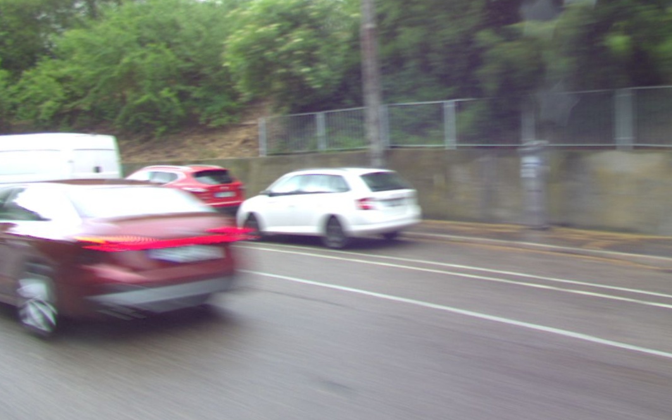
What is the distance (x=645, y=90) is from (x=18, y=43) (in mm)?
28361

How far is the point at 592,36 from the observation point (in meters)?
11.9

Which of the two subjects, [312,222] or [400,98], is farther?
[400,98]

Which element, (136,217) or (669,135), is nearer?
(136,217)

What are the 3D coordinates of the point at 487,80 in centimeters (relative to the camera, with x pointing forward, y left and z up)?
(1259, -312, 259)

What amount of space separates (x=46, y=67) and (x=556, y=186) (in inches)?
905

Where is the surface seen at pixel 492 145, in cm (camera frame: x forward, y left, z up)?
(1427, -364, 144)

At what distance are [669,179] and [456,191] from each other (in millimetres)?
5163

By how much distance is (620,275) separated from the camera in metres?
7.99

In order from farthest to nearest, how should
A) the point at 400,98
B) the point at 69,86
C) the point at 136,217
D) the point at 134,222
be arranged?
the point at 69,86
the point at 400,98
the point at 136,217
the point at 134,222

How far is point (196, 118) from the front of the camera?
24.7 meters

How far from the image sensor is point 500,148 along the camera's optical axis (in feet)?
49.9

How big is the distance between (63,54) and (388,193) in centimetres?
2037

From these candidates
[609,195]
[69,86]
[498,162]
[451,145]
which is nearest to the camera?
[609,195]

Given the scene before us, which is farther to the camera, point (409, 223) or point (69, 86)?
point (69, 86)

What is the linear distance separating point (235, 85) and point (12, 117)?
12208mm

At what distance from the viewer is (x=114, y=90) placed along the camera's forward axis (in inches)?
978

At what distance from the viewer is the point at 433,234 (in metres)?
12.5

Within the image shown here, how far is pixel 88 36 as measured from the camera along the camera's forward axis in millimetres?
26349

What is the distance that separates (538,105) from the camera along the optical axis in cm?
1252

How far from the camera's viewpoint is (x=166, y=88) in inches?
972

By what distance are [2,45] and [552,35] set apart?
26.7 meters

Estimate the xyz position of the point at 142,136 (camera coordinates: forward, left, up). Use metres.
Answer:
(25.74, 7.41, 2.82)
